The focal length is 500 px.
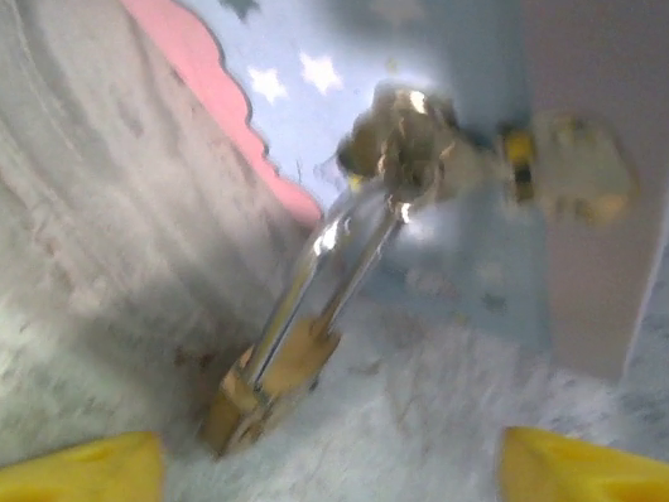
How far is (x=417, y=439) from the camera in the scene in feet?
0.779

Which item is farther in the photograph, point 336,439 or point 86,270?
point 336,439

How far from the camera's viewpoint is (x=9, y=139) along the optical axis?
0.066m

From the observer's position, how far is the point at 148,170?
8.6 centimetres

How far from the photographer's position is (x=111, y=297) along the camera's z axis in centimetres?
8.5

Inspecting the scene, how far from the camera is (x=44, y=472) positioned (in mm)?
71

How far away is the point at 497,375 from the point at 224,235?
283mm

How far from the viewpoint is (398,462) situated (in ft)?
0.736

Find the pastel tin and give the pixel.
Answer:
(439, 44)

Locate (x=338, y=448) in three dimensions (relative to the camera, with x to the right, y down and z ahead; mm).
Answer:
(2, 71, 176)

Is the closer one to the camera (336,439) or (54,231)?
(54,231)

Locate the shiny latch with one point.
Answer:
(408,144)

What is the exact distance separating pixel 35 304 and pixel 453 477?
29.7 cm

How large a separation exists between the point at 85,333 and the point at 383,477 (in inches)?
6.65

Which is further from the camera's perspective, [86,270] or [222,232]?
[222,232]

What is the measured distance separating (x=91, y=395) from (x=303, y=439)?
85mm

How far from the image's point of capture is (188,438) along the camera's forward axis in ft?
0.363

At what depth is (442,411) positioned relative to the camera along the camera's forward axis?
259 millimetres

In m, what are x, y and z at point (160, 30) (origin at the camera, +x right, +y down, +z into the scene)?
(-0.029, -0.036, 0.081)
